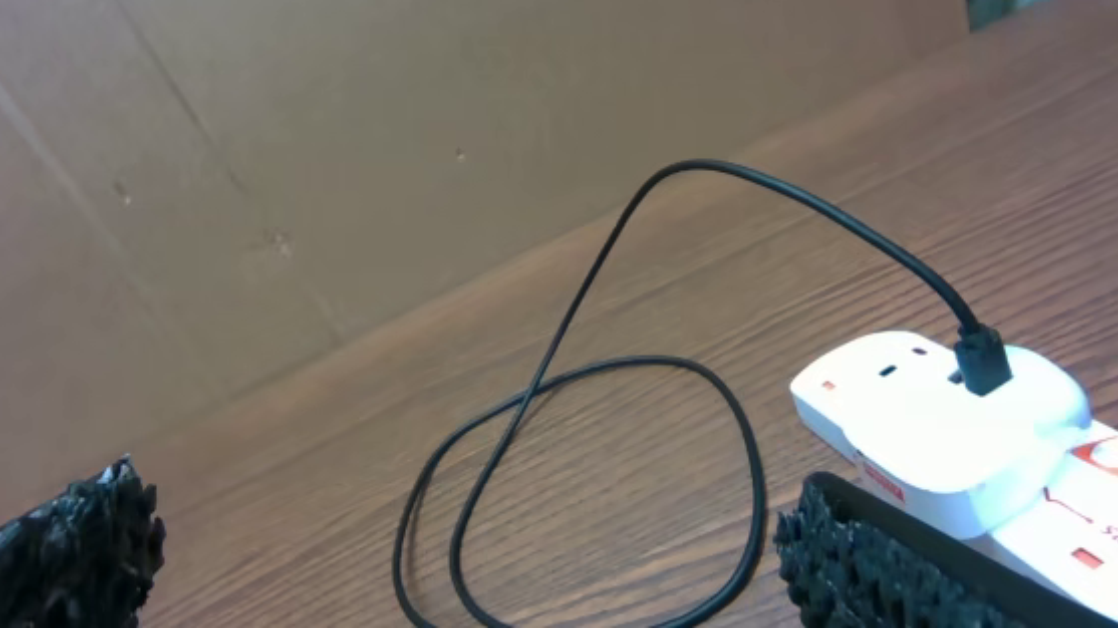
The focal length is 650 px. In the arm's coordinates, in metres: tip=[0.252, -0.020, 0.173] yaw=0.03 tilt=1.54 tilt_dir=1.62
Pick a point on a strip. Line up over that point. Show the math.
Strip: pixel (950, 410)
Where the gripper would land: below the image
Gap right in the image ≈ 0.112 m
Gap up in the image ≈ 0.108 m
Image right, in the arm's axes = (cos(yaw), sin(yaw)) = (cos(0.03), sin(0.03)) = (1.000, 0.030)
Image up, in the arm's axes = (-sin(yaw), cos(yaw)) = (-0.030, 1.000)
Move = gap right × image right + gap up × image up = 0.112 × (1.000, 0.030) + 0.108 × (-0.030, 1.000) = (0.109, 0.111) m
New position = tip + move = (0.252, -0.020) + (0.109, 0.111) = (0.361, 0.091) m
Distance to move = √(0.109² + 0.111²) = 0.156 m
Lined up before moving (within 0.02 m)? 0.156 ≥ 0.02, so no
